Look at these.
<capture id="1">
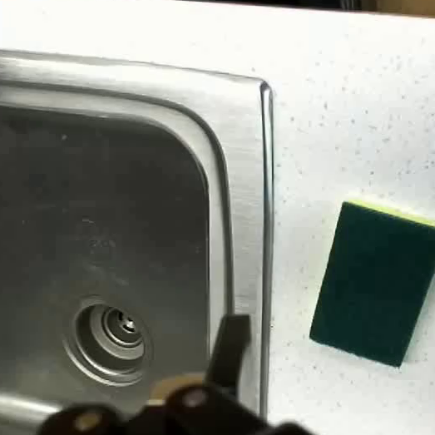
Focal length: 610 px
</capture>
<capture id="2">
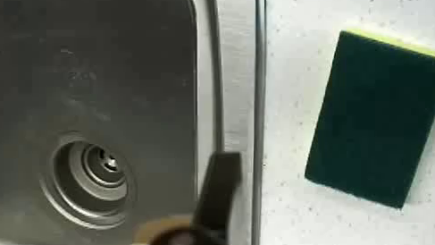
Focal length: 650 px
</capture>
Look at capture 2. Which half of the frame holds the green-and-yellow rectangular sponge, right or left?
Right.
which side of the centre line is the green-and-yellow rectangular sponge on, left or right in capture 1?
Right.
